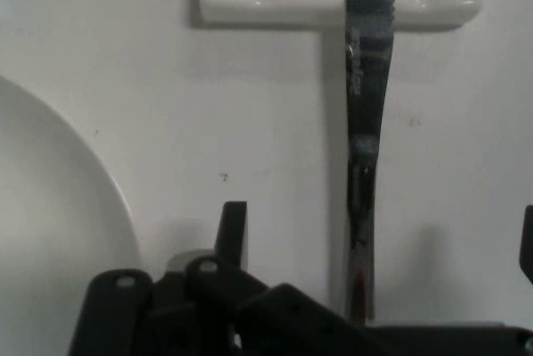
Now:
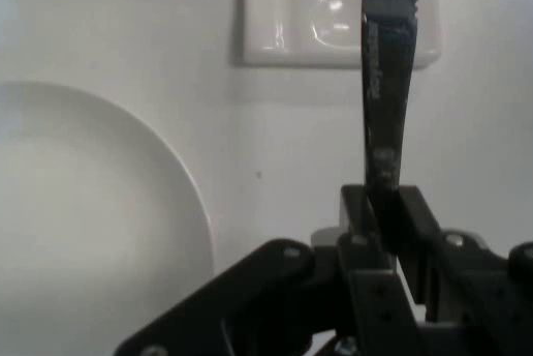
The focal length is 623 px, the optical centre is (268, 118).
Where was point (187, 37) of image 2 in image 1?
out of view
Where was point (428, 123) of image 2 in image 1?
[461, 105]
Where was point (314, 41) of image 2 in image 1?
out of view
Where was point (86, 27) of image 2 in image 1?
out of view
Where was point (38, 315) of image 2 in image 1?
out of view
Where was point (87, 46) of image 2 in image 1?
out of view
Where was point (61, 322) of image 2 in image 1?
out of view
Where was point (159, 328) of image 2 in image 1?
on the gripper
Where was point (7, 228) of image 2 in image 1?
out of view
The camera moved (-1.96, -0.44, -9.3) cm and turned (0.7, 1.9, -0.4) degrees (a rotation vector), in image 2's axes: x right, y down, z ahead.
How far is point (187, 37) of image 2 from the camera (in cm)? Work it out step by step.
Same point in image 1: out of view, so can't triangulate
Estimated depth ≈ 33.2 cm
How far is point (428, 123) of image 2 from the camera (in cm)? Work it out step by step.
Same point in image 1: (461, 105)
Lens distortion: small
Corrected for the turn = (461, 105) rotated by (-0.7, -1.9, 0.4) degrees = (439, 114)
Shift in x = 439 - 428 = 11 px
Pixels from centre = 439 - 268 = 171 px
Depth = (focal length · move right - pixels from centre · move ahead) / shift = (623 · (-1.96) - 171 · (-9.3)) / 11 = (-1221.08 - (-1590.3)) / 11 = 369.22 / 11 = 33.6 cm
